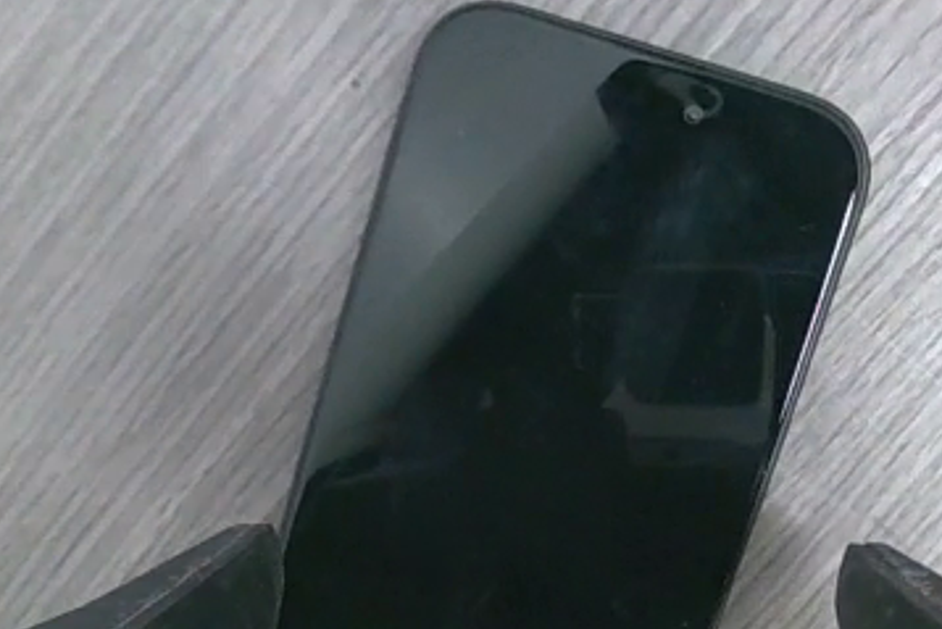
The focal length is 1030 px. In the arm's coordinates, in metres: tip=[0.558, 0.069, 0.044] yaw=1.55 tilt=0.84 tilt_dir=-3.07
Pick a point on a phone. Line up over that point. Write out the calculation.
Phone: at (611, 225)
Where the gripper would land: (566, 556)
Offset right in the picture ≈ 0.007 m
Offset up in the picture ≈ 0.052 m
Picture right, in the arm's axes = (cos(yaw), sin(yaw)) = (cos(1.55), sin(1.55)) = (0.021, 1.000)
Picture up, in the arm's axes = (-sin(yaw), cos(yaw)) = (-1.000, 0.021)
Move = offset right × picture right + offset up × picture up = 0.007 × (0.021, 1.000) + 0.052 × (-1.000, 0.021) = (-0.052, 0.008) m
Goal = tip + move = (0.558, 0.069) + (-0.052, 0.008) = (0.506, 0.077) m
Distance to move = √((-0.052)² + 0.008²) = 0.053 m
Already lined up (within 0.02 m)? 0.053 ≥ 0.02, so no
